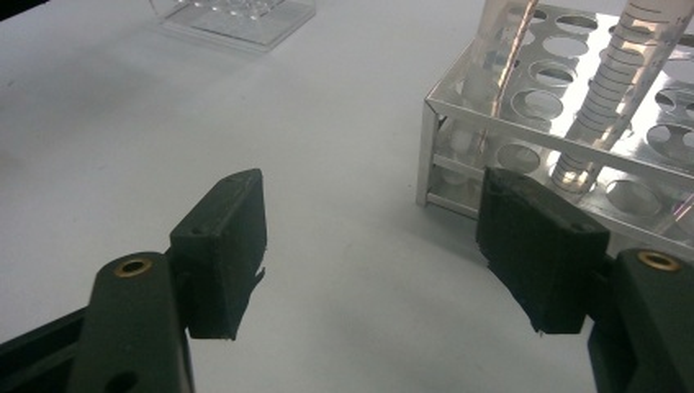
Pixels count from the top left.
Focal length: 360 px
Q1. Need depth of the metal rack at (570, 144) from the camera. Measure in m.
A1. Depth: 0.128 m.

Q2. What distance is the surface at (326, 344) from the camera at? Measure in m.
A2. Its depth is about 0.160 m.

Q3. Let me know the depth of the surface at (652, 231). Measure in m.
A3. Approximately 0.134 m.

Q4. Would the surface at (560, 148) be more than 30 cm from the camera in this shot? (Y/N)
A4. N

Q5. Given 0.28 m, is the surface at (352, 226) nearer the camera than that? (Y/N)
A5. Y

